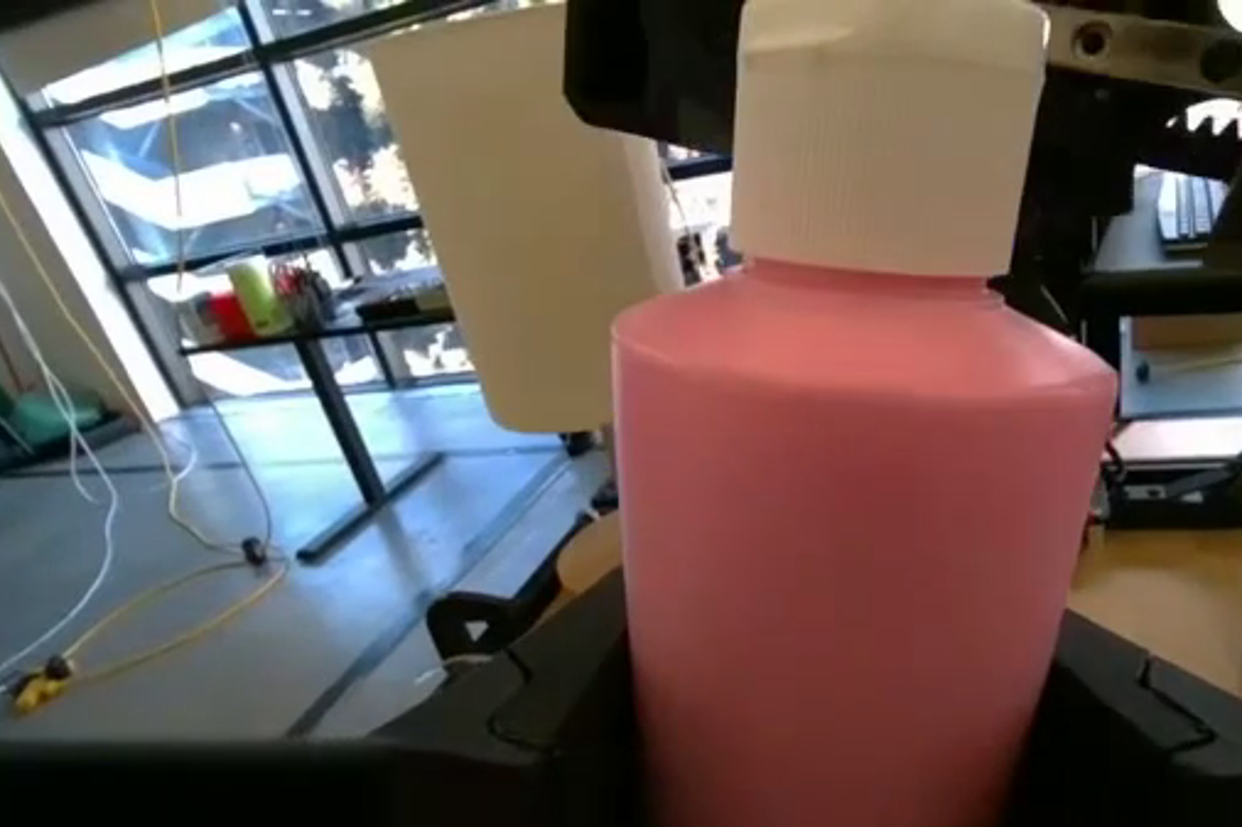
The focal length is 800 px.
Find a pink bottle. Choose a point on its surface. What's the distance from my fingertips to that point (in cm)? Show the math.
Where the fingertips would meet: at (797, 588), depth ≈ 11.0 cm
Pink bottle: at (867, 420), depth ≈ 5.6 cm
Forward = object depth - fingertip depth = 5.6 - 11.0 = -5.4 cm
Right of the fingertips ≈ 0.0 cm
Down from the fingertips ≈ -2.1 cm
Total distance = sqrt(forward^2 + right^2 + down^2) = sqrt((-5.4)^2 + 0.0^2 + (-2.1)^2) = 5.8 cm
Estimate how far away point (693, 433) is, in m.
0.061
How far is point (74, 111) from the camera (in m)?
3.800
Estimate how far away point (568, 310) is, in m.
0.498
